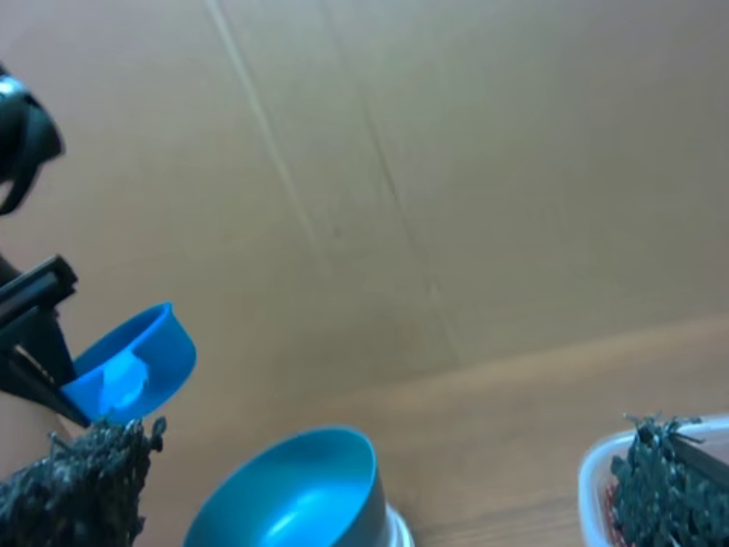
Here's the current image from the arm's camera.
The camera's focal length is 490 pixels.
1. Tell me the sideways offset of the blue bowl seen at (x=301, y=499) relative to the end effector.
8.6 cm left.
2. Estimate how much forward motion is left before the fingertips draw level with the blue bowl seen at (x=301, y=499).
25.9 cm.
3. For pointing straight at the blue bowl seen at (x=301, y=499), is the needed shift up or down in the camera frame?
Down.
